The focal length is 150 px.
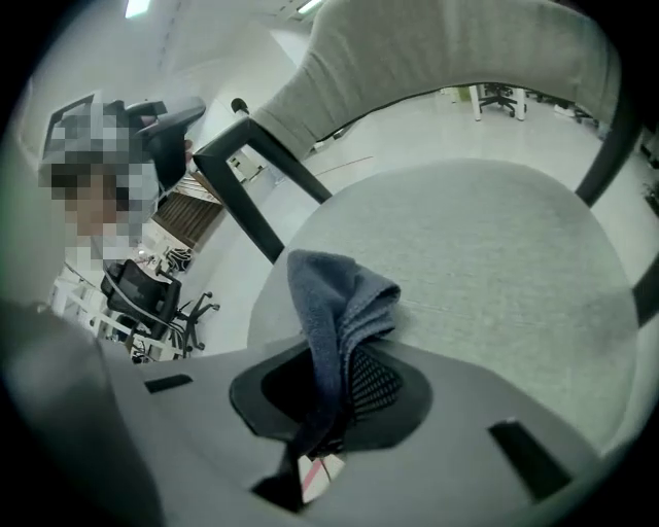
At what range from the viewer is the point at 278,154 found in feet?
0.718

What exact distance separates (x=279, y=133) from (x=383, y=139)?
6.020ft

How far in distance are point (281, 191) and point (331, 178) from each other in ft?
3.121

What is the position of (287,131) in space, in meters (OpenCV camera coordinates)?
(-0.078, -0.209, 0.208)

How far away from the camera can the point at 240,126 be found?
16.1 centimetres

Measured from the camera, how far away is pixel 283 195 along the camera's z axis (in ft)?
6.378

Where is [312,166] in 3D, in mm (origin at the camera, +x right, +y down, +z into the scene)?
(-331, -1356, 2089)

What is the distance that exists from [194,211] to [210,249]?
2.673 m

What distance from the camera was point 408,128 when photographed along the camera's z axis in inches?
54.34

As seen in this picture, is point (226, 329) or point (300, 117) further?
point (226, 329)

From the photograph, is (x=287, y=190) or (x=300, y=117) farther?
(x=287, y=190)

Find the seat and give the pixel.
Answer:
(494, 258)

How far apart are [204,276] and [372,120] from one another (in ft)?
12.026

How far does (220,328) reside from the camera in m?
1.010

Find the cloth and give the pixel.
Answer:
[335, 310]

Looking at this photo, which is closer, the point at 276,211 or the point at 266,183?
the point at 276,211

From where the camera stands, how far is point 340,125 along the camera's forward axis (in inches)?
9.26

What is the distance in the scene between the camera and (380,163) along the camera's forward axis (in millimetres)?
1196

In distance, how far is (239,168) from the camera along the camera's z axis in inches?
122.47
